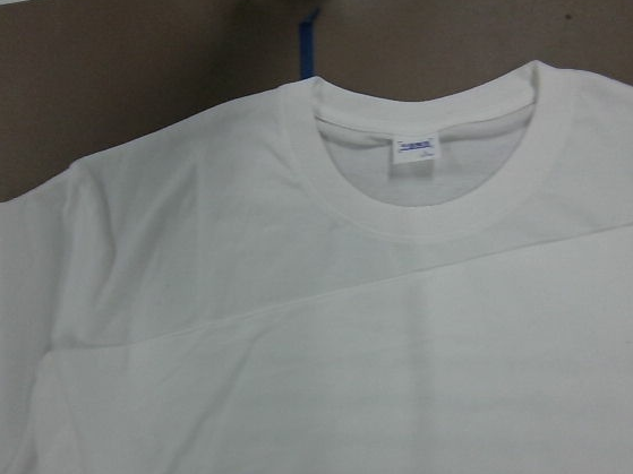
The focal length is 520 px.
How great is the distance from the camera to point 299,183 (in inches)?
14.20

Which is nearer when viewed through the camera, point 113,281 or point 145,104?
point 113,281

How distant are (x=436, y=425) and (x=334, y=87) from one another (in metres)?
0.237

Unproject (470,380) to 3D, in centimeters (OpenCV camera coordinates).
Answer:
(9.2, 8.6, 31.1)

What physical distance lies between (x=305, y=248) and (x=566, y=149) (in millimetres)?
183

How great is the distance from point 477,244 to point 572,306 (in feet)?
0.219

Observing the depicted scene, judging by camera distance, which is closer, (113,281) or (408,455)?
(408,455)

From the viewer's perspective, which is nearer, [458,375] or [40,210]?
[458,375]

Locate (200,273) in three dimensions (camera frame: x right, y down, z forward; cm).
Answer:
(-7.8, 2.5, 35.5)

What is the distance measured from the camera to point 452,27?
1.230ft

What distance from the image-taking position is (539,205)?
1.092 ft

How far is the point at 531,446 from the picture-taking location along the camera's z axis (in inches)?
11.68

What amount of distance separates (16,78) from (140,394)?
270 mm

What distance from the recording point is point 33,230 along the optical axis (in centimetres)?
38.1

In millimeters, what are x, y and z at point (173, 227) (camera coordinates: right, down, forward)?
(-99, -6, 366)

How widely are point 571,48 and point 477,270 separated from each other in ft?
0.561

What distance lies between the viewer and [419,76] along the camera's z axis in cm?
36.9

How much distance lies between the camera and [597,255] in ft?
1.048

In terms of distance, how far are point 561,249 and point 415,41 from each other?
17.7 cm

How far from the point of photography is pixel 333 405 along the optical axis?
31.9cm

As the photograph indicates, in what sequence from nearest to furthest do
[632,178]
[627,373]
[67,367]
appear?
1. [627,373]
2. [632,178]
3. [67,367]

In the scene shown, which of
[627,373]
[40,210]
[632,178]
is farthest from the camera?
[40,210]

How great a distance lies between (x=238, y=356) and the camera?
336mm
